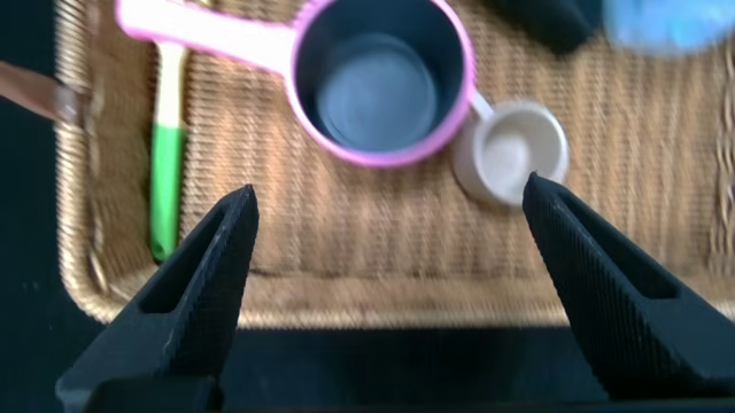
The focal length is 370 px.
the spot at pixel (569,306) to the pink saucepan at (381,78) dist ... 0.161 m
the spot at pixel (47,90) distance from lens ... 0.150 m
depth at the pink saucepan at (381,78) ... 0.216 m
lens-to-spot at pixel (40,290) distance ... 0.220 m
